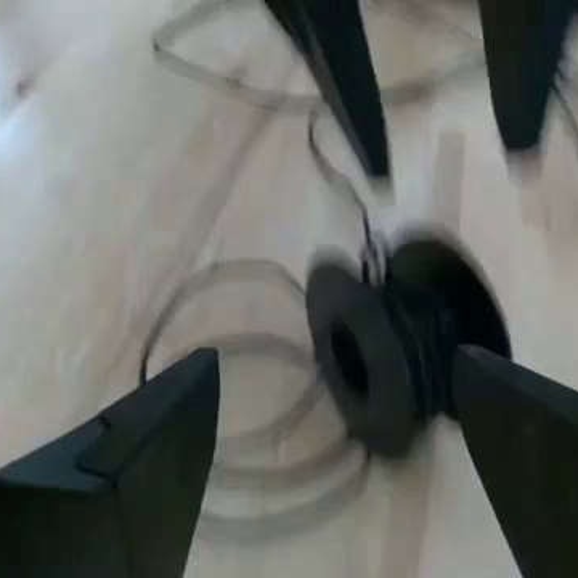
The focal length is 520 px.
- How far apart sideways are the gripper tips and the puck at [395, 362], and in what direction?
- 0.020 meters to the right
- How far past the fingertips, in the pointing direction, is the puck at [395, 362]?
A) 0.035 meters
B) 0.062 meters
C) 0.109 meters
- A
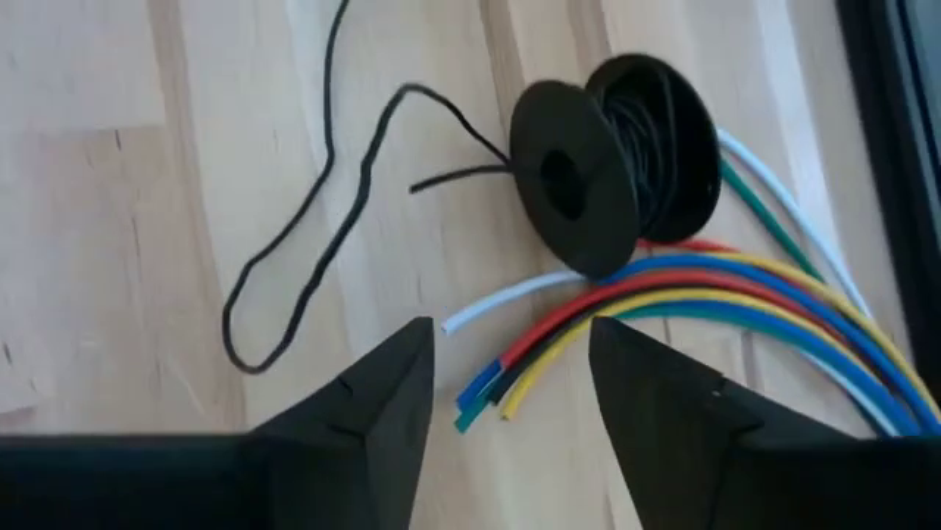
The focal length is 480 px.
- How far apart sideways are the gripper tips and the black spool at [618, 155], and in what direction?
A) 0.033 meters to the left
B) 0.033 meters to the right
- B
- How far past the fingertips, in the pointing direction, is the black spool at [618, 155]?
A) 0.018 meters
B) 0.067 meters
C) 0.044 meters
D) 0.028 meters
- C
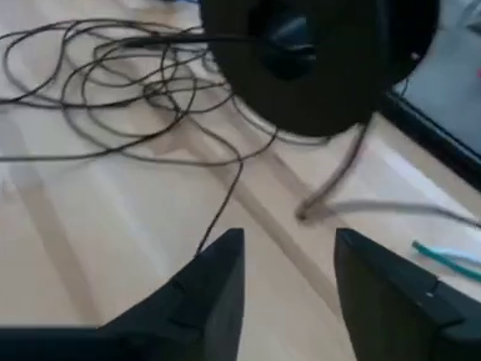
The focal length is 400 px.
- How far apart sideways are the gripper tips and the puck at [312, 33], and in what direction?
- 0.005 meters to the right
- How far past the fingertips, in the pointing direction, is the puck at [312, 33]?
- 0.022 meters
